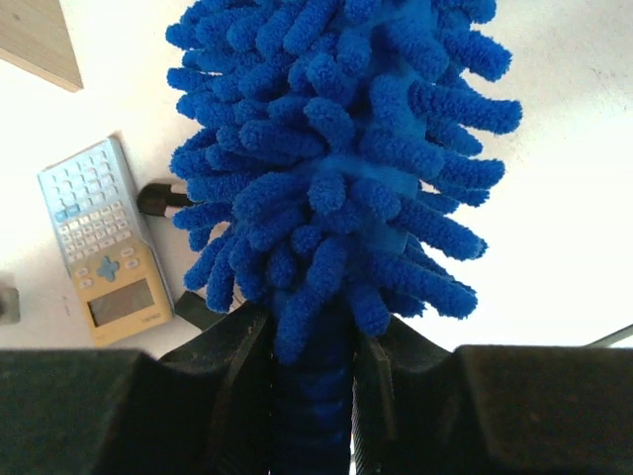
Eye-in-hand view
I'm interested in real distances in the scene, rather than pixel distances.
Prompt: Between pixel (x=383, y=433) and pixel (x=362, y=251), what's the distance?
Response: The segment joining pixel (x=383, y=433) and pixel (x=362, y=251) has a length of 0.045 m.

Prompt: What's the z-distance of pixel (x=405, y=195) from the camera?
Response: The range from the camera to pixel (x=405, y=195) is 0.101 m.

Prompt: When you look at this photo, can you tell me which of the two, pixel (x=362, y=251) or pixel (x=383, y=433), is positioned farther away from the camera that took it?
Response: Of the pair pixel (x=362, y=251) and pixel (x=383, y=433), the one farther out is pixel (x=362, y=251).

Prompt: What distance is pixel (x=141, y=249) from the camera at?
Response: Pixel (x=141, y=249) lies at roughly 0.315 m from the camera.

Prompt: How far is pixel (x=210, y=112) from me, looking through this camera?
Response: Looking through the camera, pixel (x=210, y=112) is about 0.105 m away.

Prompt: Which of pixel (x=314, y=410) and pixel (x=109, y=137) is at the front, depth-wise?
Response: Of pixel (x=314, y=410) and pixel (x=109, y=137), the shallower in depth is pixel (x=314, y=410).

